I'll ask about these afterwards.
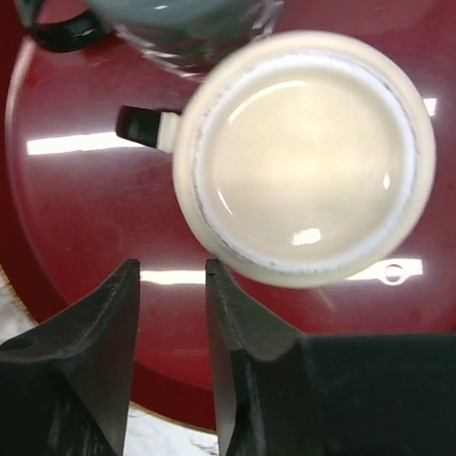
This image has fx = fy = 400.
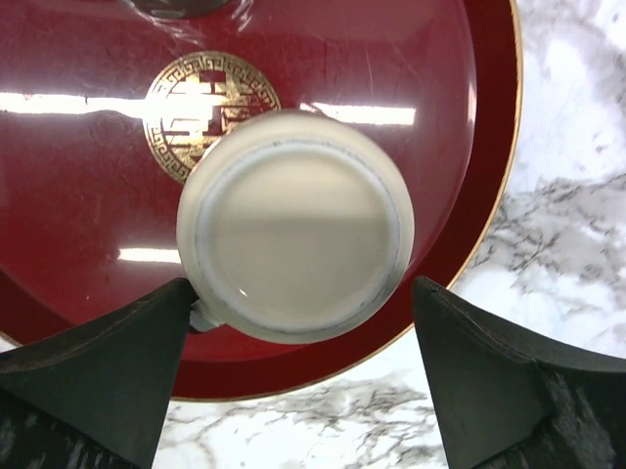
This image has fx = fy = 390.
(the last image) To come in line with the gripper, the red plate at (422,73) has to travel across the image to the left.
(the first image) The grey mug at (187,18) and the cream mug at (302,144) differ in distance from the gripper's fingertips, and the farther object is the grey mug.
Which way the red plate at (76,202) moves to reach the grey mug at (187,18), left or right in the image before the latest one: right.
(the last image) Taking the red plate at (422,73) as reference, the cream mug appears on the left side in the photo.
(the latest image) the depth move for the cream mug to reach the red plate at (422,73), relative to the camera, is farther
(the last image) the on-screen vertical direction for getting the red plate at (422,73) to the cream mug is down
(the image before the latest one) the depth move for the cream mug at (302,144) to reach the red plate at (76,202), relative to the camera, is farther
